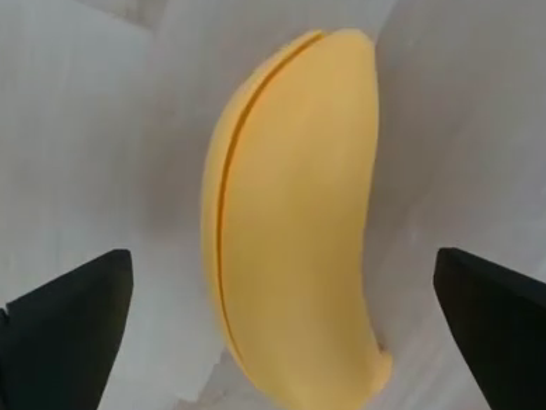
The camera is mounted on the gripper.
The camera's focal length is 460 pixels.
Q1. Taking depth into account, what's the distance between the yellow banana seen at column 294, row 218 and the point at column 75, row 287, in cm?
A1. 4.2 cm

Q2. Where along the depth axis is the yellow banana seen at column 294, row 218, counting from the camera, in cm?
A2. 8.8 cm

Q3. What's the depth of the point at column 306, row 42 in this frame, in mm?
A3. 89 mm

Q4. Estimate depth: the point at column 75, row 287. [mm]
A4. 81 mm

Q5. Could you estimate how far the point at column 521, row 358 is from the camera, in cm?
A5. 8.3 cm

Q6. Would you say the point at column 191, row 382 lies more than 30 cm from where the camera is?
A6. no

